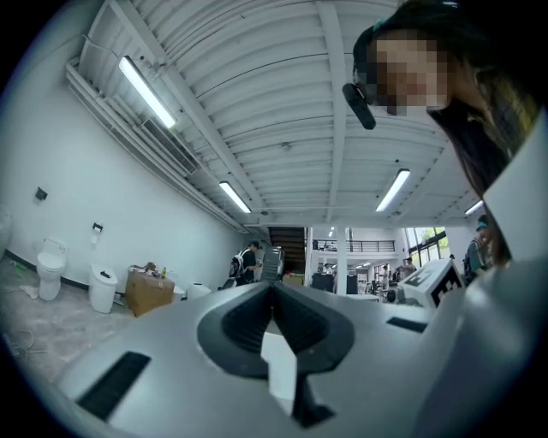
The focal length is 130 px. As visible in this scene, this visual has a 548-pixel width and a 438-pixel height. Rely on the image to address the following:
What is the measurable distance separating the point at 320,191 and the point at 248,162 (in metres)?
1.54

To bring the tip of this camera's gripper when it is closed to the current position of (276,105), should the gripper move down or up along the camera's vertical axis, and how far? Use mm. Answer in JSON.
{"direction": "up", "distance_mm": 1371}

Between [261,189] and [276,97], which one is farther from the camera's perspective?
[261,189]

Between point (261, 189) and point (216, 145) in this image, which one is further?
point (261, 189)

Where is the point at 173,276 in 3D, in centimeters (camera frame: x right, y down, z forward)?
(-206.4, 124.2, 214.6)

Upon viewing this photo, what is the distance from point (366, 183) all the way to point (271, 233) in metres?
3.22

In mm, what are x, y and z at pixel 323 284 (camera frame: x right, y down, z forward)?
(1323, 1771, 3030)

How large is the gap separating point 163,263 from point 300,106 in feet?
11.64

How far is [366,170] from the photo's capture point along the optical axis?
183.6 cm

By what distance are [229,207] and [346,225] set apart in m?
3.42

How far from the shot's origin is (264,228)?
14.486 feet

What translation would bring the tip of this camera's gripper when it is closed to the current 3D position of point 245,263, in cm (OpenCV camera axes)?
(-48.0, 73.8, 200.9)

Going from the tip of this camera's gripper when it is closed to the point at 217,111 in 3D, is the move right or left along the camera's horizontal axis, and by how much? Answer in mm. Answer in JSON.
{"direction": "left", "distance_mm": 731}

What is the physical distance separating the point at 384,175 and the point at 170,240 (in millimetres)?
4378

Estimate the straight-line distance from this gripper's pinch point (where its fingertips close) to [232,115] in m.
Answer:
1.97

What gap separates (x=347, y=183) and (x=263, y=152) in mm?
1642

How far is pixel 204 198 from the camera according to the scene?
281.3cm

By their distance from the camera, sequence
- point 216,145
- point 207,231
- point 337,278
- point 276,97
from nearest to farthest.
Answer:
1. point 276,97
2. point 216,145
3. point 337,278
4. point 207,231

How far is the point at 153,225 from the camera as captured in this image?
1973mm

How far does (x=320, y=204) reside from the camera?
2.98 metres

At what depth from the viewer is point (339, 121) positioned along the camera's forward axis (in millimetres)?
1167

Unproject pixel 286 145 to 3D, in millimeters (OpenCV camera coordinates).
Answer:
(195, -1038, 1701)

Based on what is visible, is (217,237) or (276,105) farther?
(217,237)

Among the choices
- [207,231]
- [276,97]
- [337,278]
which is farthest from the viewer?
[207,231]

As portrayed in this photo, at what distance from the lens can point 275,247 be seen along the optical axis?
386.4 cm

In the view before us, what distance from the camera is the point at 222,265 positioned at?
388.6 cm

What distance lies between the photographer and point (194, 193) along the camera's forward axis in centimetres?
255.3
